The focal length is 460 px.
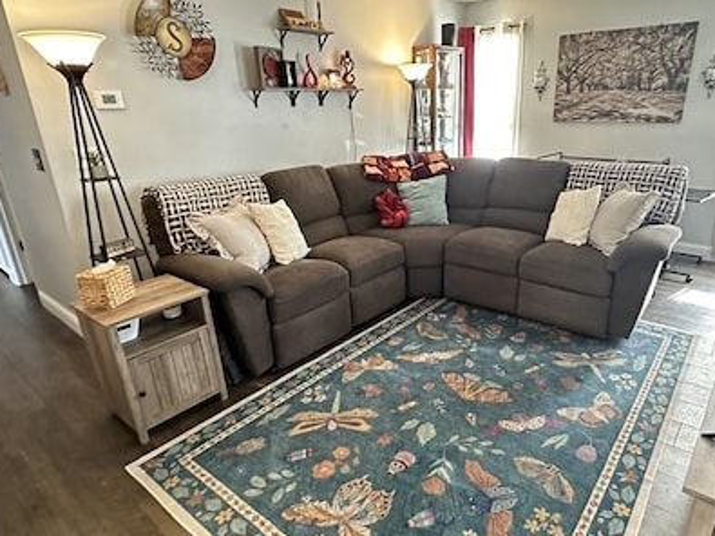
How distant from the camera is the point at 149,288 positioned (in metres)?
2.36

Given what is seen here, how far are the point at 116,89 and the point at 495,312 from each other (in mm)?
2748

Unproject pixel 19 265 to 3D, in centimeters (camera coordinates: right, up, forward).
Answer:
(-276, 1, 417)

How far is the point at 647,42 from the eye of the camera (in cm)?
383

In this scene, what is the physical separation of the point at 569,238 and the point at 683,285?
1312 millimetres

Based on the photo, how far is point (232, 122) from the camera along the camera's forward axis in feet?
11.4

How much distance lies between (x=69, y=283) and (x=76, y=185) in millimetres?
708

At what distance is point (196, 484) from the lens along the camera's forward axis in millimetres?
1902

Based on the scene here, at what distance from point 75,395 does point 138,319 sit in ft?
2.61

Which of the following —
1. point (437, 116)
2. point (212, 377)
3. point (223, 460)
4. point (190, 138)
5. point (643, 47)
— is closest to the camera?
point (223, 460)

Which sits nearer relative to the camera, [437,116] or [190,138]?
[190,138]

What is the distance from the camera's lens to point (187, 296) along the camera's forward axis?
2.26 meters

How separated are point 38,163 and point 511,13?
439 cm

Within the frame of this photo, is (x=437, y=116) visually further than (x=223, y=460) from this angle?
Yes

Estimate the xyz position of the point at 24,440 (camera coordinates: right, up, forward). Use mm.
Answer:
(-1496, -793, 2284)

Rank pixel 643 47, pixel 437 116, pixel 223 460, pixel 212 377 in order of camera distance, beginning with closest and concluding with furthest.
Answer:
pixel 223 460 < pixel 212 377 < pixel 643 47 < pixel 437 116

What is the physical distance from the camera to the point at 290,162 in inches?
153

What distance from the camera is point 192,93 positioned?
127 inches

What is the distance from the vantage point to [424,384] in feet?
7.87

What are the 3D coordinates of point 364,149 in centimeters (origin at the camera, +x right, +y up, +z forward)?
(10, 114, 451)

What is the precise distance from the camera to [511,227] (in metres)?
3.51

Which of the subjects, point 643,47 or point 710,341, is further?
point 643,47

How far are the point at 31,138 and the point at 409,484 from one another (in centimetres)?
282
